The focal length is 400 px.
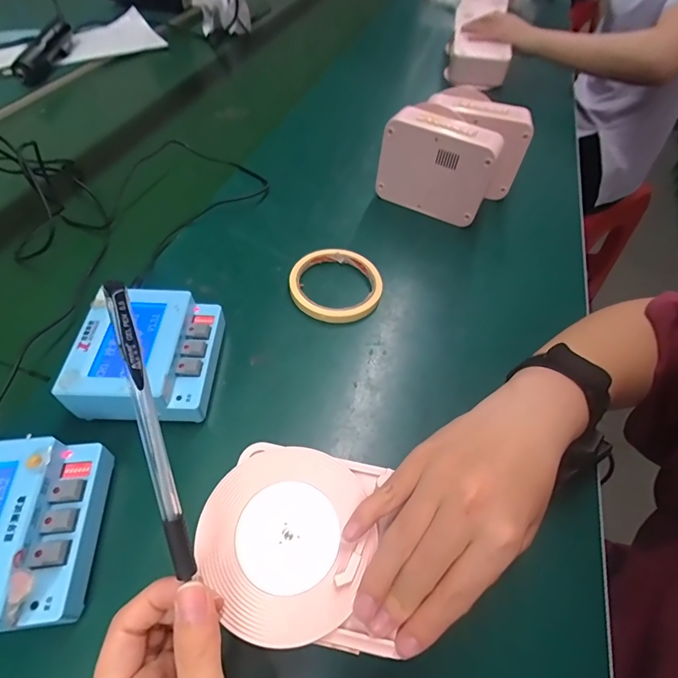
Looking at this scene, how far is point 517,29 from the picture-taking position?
2.248ft

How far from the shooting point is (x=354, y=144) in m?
0.58

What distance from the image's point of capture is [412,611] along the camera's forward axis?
204mm

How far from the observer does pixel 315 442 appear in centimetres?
31.7

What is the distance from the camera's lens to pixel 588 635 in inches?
9.56

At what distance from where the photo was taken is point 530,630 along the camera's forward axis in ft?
0.82

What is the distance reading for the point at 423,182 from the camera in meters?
0.46

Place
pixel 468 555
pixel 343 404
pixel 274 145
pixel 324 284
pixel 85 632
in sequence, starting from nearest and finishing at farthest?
pixel 468 555, pixel 85 632, pixel 343 404, pixel 324 284, pixel 274 145

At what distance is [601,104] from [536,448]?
0.94 m

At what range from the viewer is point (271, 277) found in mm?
416

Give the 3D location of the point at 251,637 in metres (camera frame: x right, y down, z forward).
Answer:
(-0.044, 0.150, 0.201)

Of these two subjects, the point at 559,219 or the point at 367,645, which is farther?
the point at 559,219

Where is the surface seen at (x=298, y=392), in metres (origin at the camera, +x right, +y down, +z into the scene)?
(-0.034, 0.045, 0.338)

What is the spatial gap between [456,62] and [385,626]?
821mm

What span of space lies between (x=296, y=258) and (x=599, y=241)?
3.099 feet

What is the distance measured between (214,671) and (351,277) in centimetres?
34.2

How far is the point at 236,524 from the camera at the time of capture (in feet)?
0.76

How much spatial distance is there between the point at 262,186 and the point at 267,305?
197 millimetres

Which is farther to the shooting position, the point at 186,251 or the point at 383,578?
the point at 186,251

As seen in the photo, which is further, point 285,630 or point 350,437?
point 350,437

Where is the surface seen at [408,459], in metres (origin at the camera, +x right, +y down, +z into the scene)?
(0.040, 0.070, 0.231)

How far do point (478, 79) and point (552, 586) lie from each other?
2.593ft

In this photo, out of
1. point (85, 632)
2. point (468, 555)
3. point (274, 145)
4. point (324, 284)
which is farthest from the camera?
point (274, 145)
